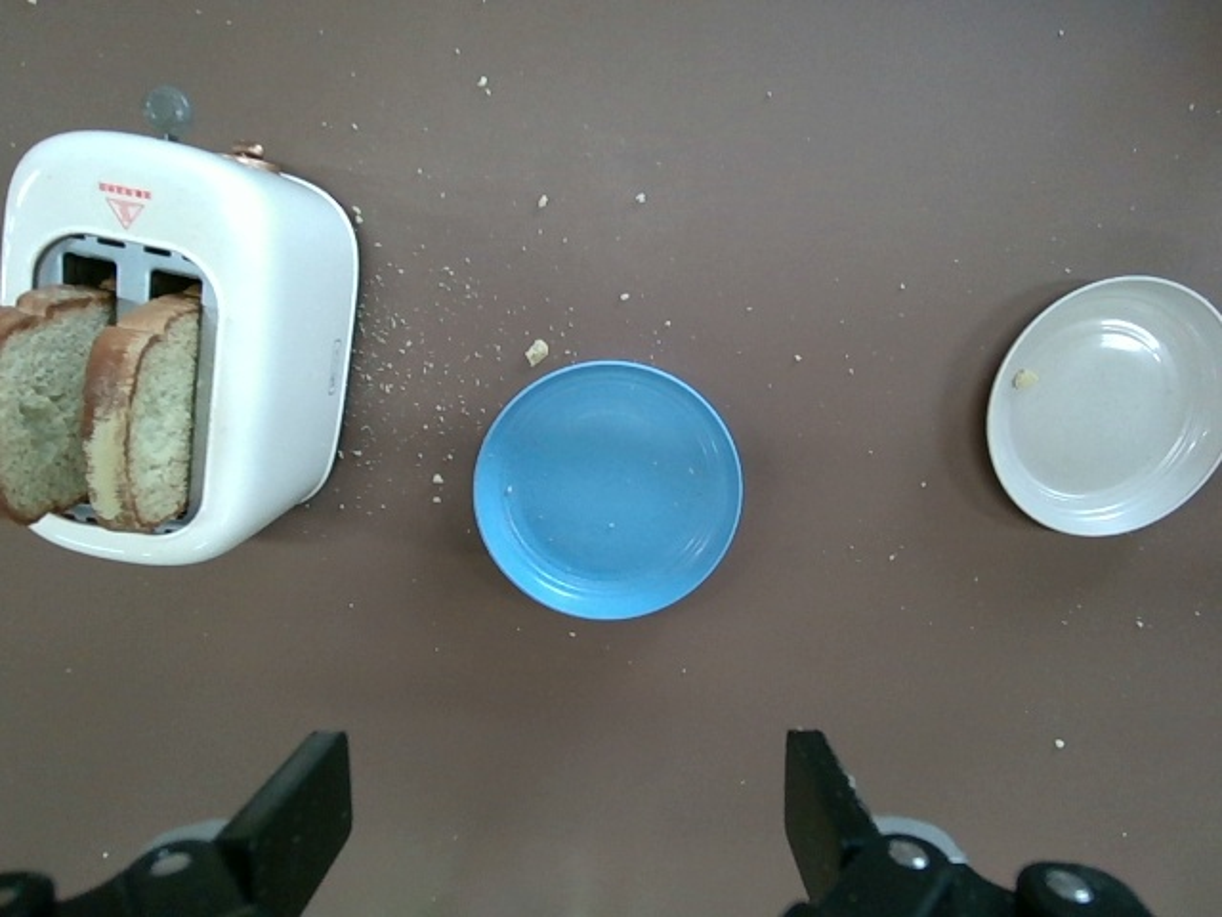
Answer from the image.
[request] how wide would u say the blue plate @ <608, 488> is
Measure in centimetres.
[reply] 19.8 centimetres.
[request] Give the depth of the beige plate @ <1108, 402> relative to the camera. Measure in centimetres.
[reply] 57.0 centimetres.
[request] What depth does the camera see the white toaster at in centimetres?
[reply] 39.2 centimetres.
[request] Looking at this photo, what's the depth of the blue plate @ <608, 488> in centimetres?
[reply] 56.9 centimetres.
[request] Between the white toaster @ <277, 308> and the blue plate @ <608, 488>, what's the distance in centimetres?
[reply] 26.7 centimetres.
